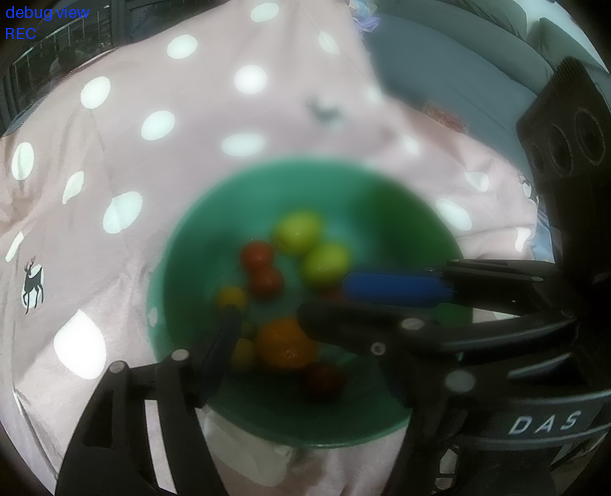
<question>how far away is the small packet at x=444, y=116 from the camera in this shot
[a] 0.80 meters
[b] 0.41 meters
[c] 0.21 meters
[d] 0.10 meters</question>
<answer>[b]</answer>
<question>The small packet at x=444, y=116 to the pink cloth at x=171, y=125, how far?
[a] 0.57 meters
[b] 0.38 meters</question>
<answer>[a]</answer>
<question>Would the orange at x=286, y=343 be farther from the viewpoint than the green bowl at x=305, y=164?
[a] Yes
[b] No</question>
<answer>[b]</answer>
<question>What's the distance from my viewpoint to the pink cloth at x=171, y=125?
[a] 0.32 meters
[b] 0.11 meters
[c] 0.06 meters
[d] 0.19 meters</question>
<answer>[a]</answer>
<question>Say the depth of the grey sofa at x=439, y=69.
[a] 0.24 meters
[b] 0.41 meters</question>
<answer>[b]</answer>
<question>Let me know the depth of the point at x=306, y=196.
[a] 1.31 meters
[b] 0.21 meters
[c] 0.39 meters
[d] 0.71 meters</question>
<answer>[b]</answer>
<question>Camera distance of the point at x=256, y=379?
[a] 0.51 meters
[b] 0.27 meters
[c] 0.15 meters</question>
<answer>[c]</answer>
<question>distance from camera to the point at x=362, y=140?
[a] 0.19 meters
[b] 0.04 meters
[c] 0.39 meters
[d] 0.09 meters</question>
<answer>[c]</answer>
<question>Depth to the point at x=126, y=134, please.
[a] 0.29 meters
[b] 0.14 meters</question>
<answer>[a]</answer>
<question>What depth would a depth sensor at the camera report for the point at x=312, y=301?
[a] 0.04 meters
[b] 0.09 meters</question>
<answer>[b]</answer>
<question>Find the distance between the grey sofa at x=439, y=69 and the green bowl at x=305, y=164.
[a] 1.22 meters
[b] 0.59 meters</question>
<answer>[b]</answer>
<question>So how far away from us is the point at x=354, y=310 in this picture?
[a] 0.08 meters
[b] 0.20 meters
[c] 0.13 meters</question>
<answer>[a]</answer>
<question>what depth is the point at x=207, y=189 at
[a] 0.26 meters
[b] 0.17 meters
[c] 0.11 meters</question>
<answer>[a]</answer>
